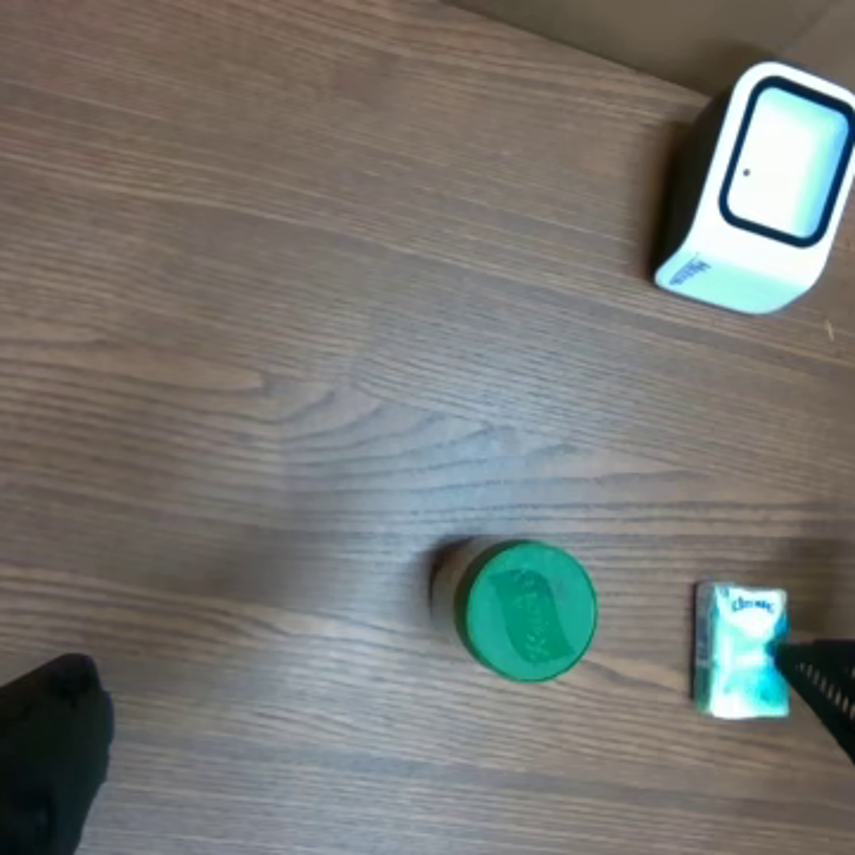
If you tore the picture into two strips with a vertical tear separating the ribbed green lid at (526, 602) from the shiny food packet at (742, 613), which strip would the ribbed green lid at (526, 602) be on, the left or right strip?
Left.

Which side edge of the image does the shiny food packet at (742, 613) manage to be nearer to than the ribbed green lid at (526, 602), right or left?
Right.

